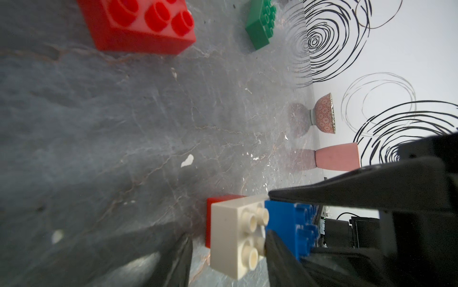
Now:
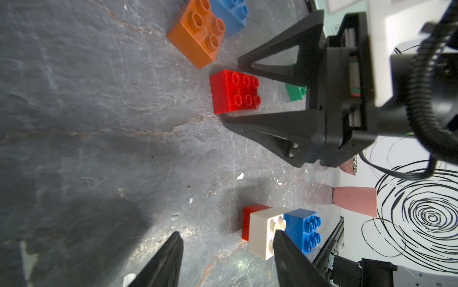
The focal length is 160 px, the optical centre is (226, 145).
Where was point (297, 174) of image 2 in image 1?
[276, 143]
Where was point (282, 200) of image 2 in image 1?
[261, 179]
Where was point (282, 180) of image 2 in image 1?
[258, 154]
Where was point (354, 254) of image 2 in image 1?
[340, 210]
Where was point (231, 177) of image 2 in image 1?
[167, 165]
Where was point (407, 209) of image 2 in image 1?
[384, 156]
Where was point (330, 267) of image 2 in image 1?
[322, 232]
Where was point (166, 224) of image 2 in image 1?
out of view
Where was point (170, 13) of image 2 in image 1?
out of view
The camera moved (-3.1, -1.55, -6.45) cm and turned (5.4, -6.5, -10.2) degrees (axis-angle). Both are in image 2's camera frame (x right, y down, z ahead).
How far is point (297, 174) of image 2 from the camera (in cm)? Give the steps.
In image 1: (276, 143)
Lens distortion: small
Without the rotation = (276, 143) rotated by (-5.4, 6.5, 10.2) degrees = (295, 169)
Shift in y = 169 - 174 = -5 px, too small to triangulate
Depth by eye ~ 29.5 cm
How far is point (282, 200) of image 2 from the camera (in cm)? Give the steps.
In image 1: (261, 179)
Lens distortion: small
Without the rotation = (261, 179) rotated by (-5.4, 6.5, 10.2) degrees = (273, 204)
Shift in x = 273 - 282 = -9 px, too small to triangulate
Depth by eye ~ 24.6 cm
